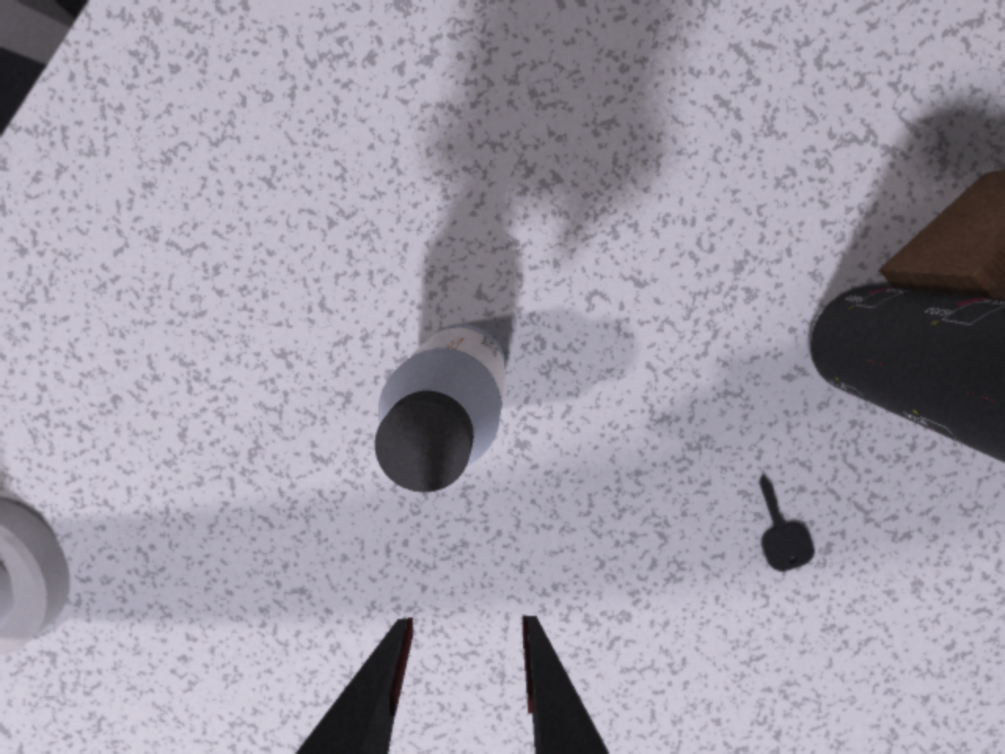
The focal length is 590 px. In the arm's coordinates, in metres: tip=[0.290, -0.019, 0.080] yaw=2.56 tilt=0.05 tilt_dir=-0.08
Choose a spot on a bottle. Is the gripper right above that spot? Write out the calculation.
Bottle: at (440, 409)
Where the gripper would land: (494, 437)
Offset right in the image: about -0.010 m
Offset up in the image: about 0.050 m
Image right, in the arm's axes = (cos(yaw), sin(yaw)) = (cos(2.56), sin(2.56)) = (-0.836, 0.549)
Image up, in the arm's axes = (-sin(yaw), cos(yaw)) = (-0.549, -0.836)
Move = offset right * image right + offset up * image up = -0.010 * (-0.836, 0.549) + 0.050 * (-0.549, -0.836) = (-0.019, -0.047) m
New position = tip + move = (0.290, -0.019) + (-0.019, -0.047) = (0.271, -0.066) m
Length of the move = sqrt((-0.019)^2 + (-0.047)^2) = 0.051 m
Lined up (within 0.02 m)? 0.051 >= 0.02, so no
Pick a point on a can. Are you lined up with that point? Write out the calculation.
Can: at (920, 358)
Where the gripper would land: (494, 437)
Offset right in the image: about 0.157 m
Offset up in the image: about 0.056 m
Image right, in the arm's axes = (cos(yaw), sin(yaw)) = (cos(2.56), sin(2.56)) = (-0.836, 0.549)
Image up, in the arm's axes = (-sin(yaw), cos(yaw)) = (-0.549, -0.836)
Move = offset right * image right + offset up * image up = 0.157 * (-0.836, 0.549) + 0.056 * (-0.549, -0.836) = (-0.162, 0.039) m
New position = tip + move = (0.290, -0.019) + (-0.162, 0.039) = (0.128, 0.020) m
Length of the move = sqrt((-0.162)^2 + 0.039^2) = 0.167 m
Lined up (within 0.02 m)? 0.167 >= 0.02, so no
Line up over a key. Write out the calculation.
Key: at (784, 536)
Where the gripper would land: (494, 437)
Offset right in the image: about 0.153 m
Offset up in the image: about -0.055 m
Image right, in the arm's axes = (cos(yaw), sin(yaw)) = (cos(2.56), sin(2.56)) = (-0.836, 0.549)
Image up, in the arm's axes = (-sin(yaw), cos(yaw)) = (-0.549, -0.836)
Move = offset right * image right + offset up * image up = 0.153 * (-0.836, 0.549) + (-0.055) * (-0.549, -0.836) = (-0.098, 0.130) m
New position = tip + move = (0.290, -0.019) + (-0.098, 0.130) = (0.192, 0.111) m
Length of the move = sqrt((-0.098)^2 + 0.130^2) = 0.163 m
Lined up already (within 0.02 m)? 0.163 >= 0.02, so no
